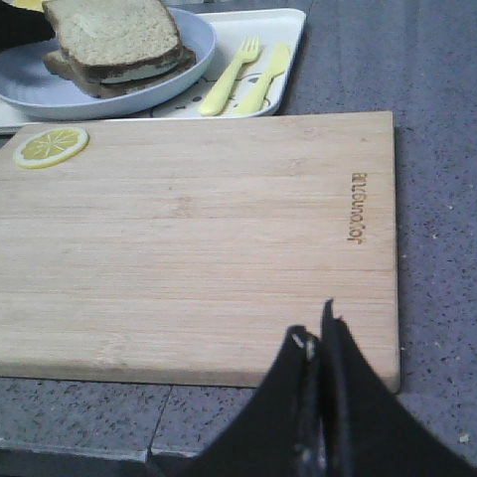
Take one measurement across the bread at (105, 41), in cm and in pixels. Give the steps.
Real span ≈ 11.4 cm
Edges: (59, 41), (181, 41)
Apparent span = 181 - 59 = 122 px
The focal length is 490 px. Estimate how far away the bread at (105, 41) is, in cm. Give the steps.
Depth = focal length × real span / apparent span = 490 × 11.4 / 122 = 45.8 cm
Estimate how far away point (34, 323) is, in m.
0.270
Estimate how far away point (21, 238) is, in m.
0.326
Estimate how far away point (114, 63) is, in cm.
44.2
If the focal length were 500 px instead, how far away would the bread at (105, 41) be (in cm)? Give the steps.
Depth = focal length × real span / apparent span = 500 × 11.4 / 122 = 46.7 cm
